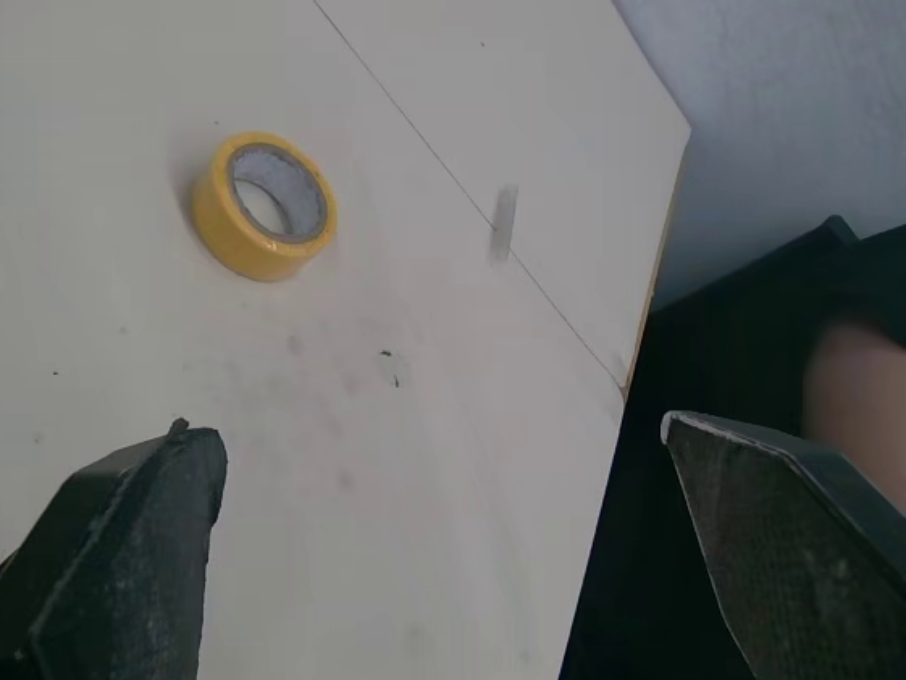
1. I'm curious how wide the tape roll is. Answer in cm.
4.1 cm
